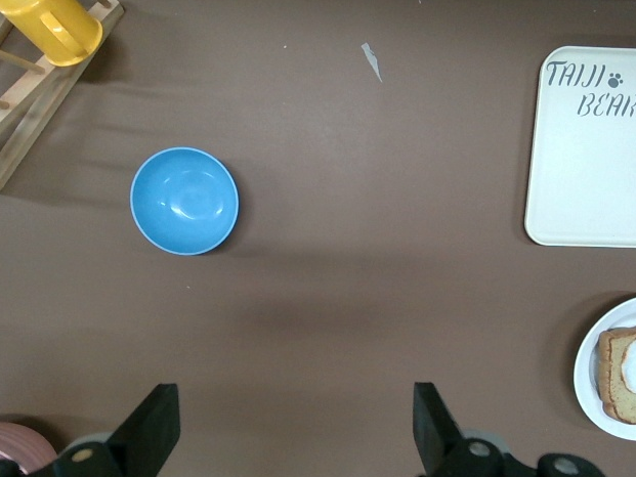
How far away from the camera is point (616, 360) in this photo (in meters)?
0.538

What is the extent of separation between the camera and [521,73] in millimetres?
524

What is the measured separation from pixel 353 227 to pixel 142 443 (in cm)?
45.0

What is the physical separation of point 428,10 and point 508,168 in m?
0.235

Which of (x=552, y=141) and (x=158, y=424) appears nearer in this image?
(x=158, y=424)

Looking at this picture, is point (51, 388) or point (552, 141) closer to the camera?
point (552, 141)

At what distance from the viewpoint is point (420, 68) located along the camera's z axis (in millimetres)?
523

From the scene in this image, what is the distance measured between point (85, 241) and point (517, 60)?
638mm

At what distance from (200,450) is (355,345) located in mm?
287

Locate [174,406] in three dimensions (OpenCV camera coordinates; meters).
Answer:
(-0.053, 0.063, 0.147)

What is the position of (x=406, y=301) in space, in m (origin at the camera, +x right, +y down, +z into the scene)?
(0.126, 0.090, 0.566)

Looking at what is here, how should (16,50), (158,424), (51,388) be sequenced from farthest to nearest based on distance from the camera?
(51,388) → (16,50) → (158,424)

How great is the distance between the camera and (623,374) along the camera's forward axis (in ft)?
1.754

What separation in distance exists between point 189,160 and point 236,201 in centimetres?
8.0

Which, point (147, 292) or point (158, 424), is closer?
point (158, 424)

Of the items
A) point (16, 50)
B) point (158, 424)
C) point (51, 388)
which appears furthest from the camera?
point (51, 388)

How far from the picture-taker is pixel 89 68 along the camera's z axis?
1.714 ft

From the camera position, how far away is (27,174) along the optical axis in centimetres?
54.1

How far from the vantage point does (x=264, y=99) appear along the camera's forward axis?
0.528 metres

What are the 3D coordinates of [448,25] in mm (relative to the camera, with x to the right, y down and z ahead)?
(171, -280, 516)

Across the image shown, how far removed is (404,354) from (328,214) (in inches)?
9.19

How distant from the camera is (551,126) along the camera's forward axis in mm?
532

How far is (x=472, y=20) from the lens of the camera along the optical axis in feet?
1.692
